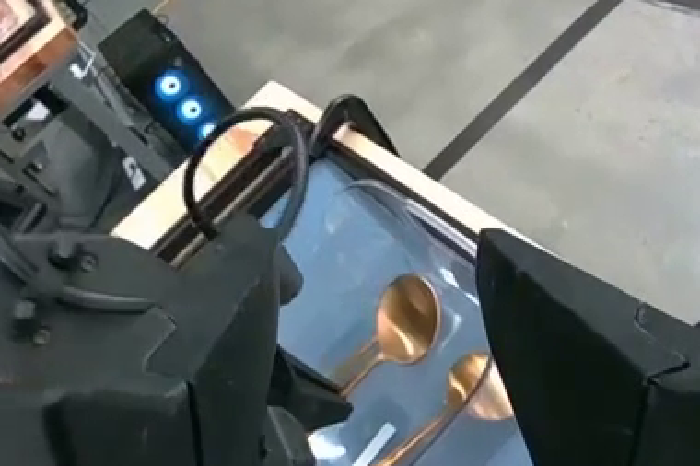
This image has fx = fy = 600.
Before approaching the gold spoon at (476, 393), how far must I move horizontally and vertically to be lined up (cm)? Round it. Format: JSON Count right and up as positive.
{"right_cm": 8, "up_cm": -23}
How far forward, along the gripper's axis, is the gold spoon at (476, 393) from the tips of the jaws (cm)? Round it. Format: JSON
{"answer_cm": 21}
